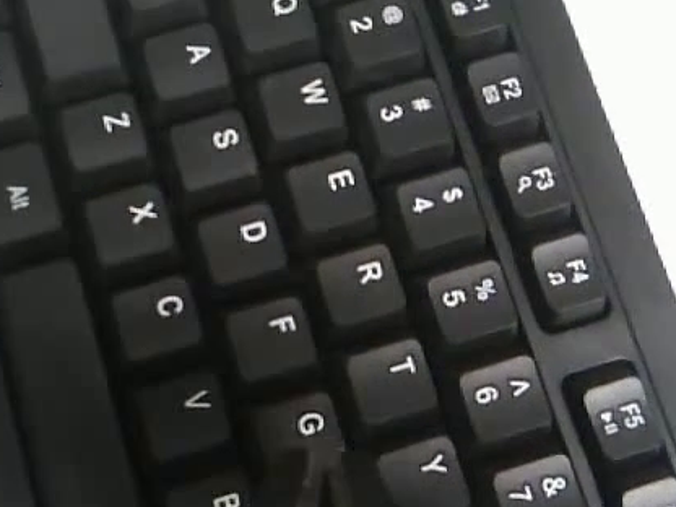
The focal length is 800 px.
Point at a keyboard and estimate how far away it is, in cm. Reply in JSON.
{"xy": [215, 221], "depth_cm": 15.1}
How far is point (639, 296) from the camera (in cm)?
15.3
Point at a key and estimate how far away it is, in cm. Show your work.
Position in the image: (67, 18)
Endpoints: (31, 39), (108, 17)
Apparent size = sqrt((108 - 31)^2 + (39 - 17)^2) = 80 px
Real size ≈ 1.5 cm
Distance from the camera = focal length * real size / apparent size = 800 * 1.5 / 80 = 15.0 cm
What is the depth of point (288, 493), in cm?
9.9
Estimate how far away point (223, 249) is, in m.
0.150
